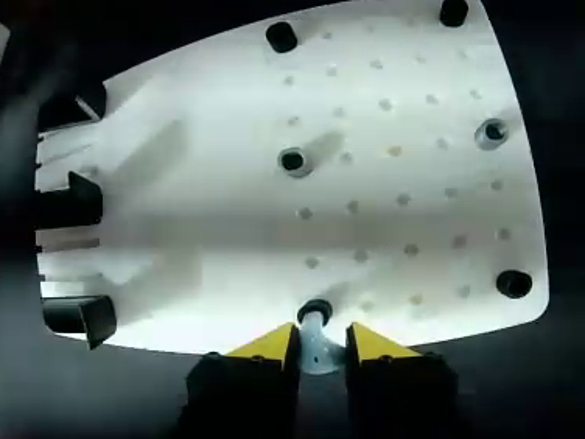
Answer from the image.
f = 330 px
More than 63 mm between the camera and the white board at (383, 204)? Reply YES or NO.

YES

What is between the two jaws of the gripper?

A pale, light grey-blue piece

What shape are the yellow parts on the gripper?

Roughly triangular

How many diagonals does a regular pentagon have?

Five

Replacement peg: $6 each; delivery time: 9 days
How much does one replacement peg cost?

One replacement peg costs $6.

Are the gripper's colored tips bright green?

No, the colored tips on the gripper are yellow.

